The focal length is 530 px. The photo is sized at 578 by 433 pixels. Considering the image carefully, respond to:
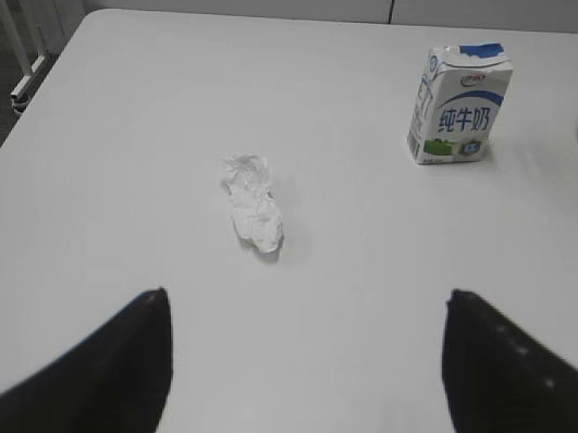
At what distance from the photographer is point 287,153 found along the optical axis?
1.701 ft

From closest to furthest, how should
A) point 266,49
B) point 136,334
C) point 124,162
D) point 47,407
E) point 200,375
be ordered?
point 47,407
point 136,334
point 200,375
point 124,162
point 266,49

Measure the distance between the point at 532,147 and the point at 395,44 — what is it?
0.220m

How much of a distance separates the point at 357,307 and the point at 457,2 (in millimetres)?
456

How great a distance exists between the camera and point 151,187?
484 millimetres

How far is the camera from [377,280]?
1.393 ft

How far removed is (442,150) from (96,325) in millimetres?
330

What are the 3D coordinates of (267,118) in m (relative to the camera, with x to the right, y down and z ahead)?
(-0.023, -0.103, 0.554)

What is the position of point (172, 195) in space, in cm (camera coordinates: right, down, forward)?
(-10.4, -1.9, 47.9)

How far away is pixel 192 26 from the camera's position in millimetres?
669

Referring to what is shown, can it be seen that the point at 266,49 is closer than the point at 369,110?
No

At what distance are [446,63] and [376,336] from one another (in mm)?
224

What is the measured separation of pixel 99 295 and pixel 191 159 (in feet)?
0.522

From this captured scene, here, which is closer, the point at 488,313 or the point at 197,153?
the point at 488,313

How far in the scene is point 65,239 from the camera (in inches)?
17.44

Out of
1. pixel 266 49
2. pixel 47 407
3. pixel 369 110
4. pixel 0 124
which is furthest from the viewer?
pixel 0 124

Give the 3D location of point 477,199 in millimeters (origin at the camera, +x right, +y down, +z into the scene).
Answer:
(172, -16, 485)

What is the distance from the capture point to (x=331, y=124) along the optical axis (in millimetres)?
550

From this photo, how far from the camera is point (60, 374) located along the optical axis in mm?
85

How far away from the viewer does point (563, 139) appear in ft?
1.785

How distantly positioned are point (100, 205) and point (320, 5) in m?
0.392

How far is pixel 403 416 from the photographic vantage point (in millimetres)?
356
